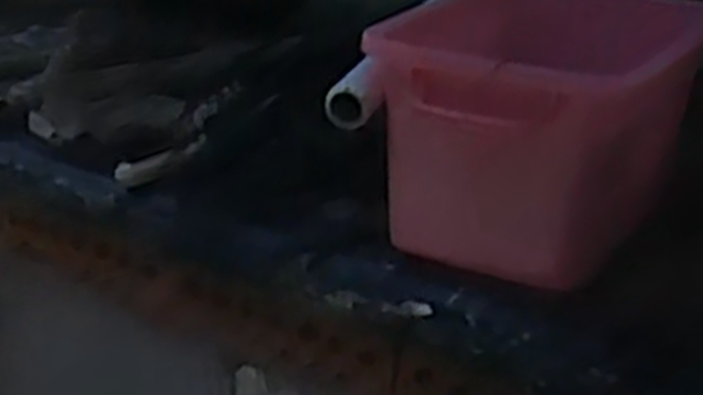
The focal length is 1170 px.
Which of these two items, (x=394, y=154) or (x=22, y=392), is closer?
(x=394, y=154)

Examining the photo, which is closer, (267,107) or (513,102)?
(513,102)

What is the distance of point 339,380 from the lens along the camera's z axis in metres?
0.891

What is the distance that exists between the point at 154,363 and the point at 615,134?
487mm

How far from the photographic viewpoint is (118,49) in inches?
51.32

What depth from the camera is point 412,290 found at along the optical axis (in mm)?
798

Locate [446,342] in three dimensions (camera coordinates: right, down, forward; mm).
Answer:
(63, 97, 780)

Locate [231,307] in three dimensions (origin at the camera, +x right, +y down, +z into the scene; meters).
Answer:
(-0.097, 0.089, 0.941)

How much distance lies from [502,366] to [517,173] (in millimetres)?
130

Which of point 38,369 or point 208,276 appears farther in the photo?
point 38,369

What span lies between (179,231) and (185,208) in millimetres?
25

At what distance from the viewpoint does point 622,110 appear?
70.3 centimetres

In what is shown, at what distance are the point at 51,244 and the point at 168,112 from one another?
17.0 centimetres

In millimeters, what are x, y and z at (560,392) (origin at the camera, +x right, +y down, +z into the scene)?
(133, 124, 744)

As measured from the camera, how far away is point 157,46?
51.46 inches

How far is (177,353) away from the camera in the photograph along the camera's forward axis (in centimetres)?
100.0

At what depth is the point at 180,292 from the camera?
97.6cm

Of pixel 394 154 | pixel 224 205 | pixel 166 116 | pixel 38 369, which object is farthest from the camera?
pixel 38 369

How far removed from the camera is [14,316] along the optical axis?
1.112m

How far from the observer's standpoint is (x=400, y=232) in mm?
810

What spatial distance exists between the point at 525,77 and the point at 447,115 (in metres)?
0.066

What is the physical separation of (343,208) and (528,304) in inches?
7.23

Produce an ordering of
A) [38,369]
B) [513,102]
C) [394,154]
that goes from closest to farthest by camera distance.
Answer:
[513,102], [394,154], [38,369]
